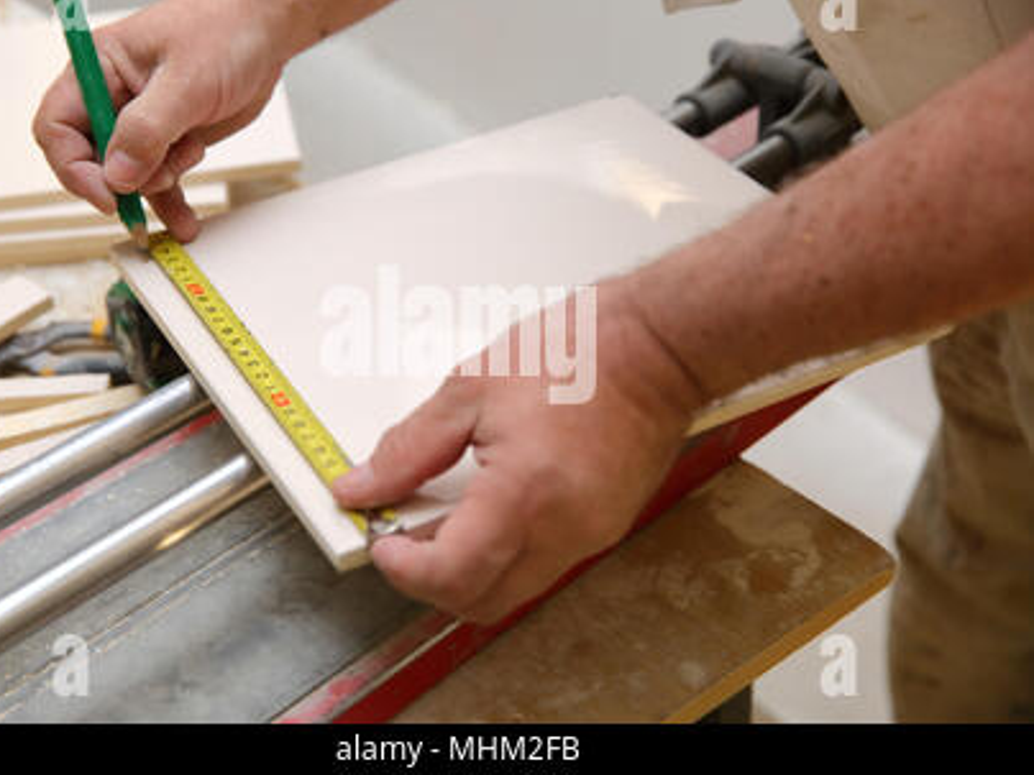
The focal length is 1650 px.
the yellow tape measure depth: 78.6 cm.
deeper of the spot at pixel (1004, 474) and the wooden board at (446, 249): The spot at pixel (1004, 474).
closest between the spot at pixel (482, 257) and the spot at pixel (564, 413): The spot at pixel (564, 413).
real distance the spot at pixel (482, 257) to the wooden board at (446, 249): 1.9 cm.
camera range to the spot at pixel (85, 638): 77.3 cm.
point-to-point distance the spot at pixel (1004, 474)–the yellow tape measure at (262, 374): 55.6 cm.
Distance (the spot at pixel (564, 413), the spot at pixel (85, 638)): 25.8 cm.
